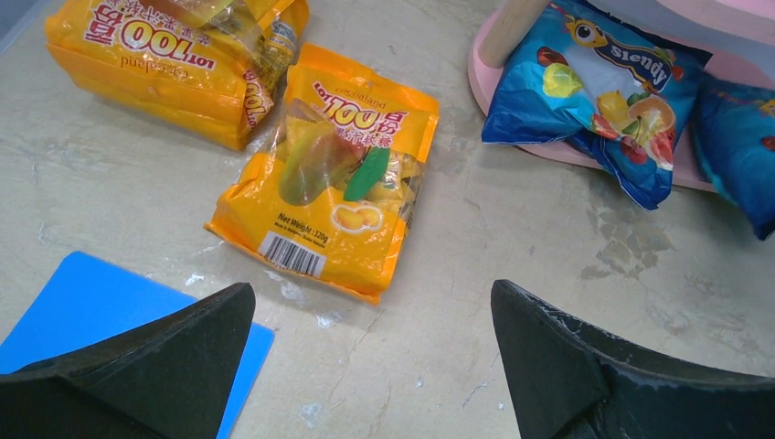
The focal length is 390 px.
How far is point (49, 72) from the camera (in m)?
0.317
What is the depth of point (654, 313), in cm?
37.0
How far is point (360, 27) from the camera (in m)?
0.393
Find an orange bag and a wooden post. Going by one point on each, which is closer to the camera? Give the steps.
Orange bag: pixel (313, 212), depth: about 26.5 cm
Wooden post: pixel (507, 23), depth: about 32.9 cm
Compare the depths: 26.5 < 32.9
Closer: orange bag
